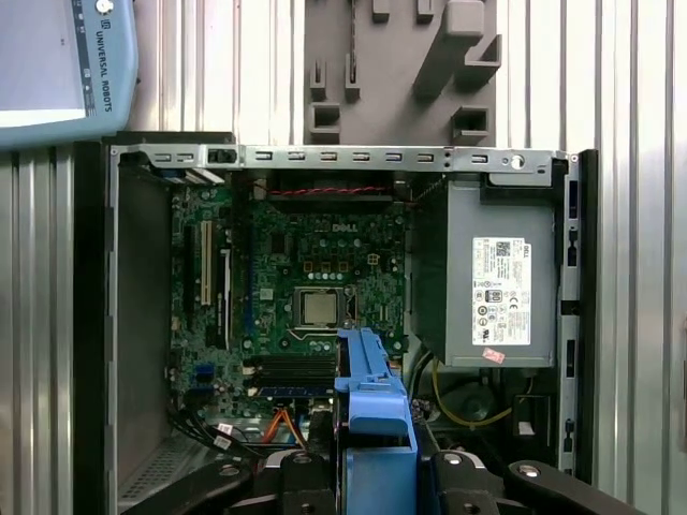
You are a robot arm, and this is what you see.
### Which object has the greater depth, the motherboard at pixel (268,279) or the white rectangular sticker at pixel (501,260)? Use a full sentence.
Of the motherboard at pixel (268,279) and the white rectangular sticker at pixel (501,260), the one sitting further away is the motherboard.

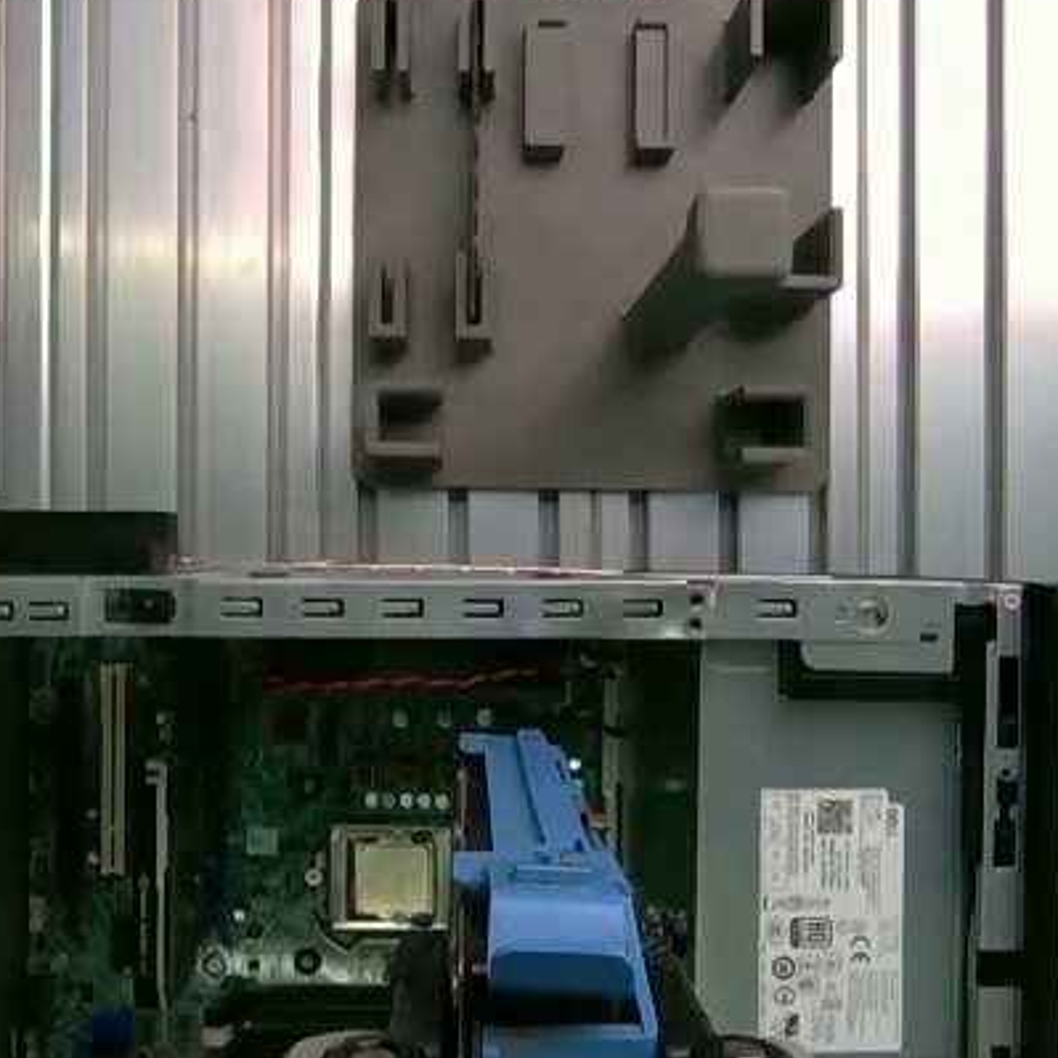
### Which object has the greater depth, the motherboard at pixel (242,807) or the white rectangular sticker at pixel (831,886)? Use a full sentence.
Of the motherboard at pixel (242,807) and the white rectangular sticker at pixel (831,886), the one sitting further away is the motherboard.

